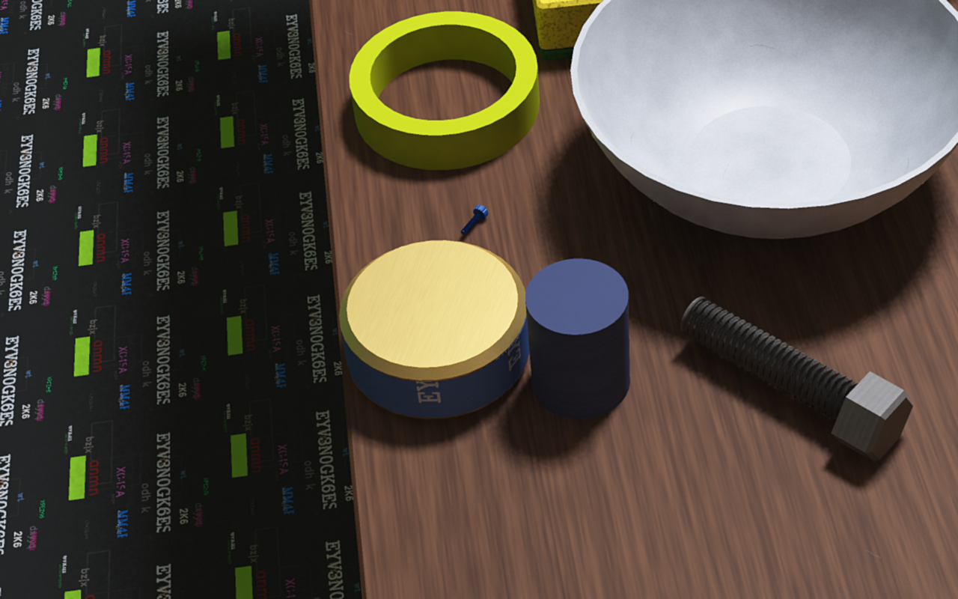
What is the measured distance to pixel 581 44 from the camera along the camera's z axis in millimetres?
893

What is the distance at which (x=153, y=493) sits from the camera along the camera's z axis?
1714 millimetres

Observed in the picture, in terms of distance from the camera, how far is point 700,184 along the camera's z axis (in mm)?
909

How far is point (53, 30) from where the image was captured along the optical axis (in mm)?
2195

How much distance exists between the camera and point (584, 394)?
0.807 metres

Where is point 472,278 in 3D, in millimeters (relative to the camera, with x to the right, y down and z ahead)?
(-3, -10, 835)

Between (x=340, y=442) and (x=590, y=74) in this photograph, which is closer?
(x=590, y=74)

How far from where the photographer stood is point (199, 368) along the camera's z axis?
1.815 meters

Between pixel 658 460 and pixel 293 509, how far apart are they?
93.1 cm

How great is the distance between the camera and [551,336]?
78.4cm

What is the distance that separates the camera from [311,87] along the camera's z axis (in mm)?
2089

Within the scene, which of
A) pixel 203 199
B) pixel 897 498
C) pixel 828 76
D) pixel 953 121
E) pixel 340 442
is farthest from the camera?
pixel 203 199

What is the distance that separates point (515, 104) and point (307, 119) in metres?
1.148

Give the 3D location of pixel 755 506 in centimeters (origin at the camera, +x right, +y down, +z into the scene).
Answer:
(11.7, 8.8, 78.1)

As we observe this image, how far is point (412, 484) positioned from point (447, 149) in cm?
19.9

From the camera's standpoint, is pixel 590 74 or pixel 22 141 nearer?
pixel 590 74

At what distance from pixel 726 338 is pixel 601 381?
0.200ft

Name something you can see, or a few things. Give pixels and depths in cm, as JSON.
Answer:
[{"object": "can", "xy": [435, 329], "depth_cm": 81.5}, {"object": "bowl", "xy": [772, 105], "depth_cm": 94.4}]
